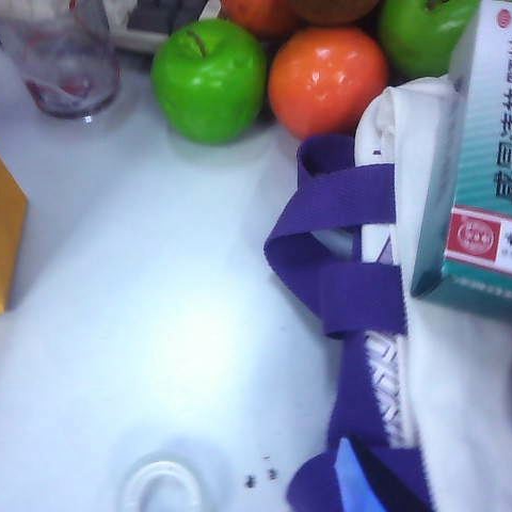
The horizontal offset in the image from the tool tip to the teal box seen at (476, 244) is 12 cm right.
